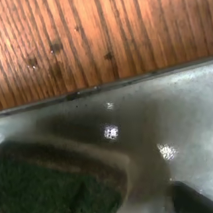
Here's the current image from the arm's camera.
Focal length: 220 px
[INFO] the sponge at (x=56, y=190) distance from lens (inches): 3
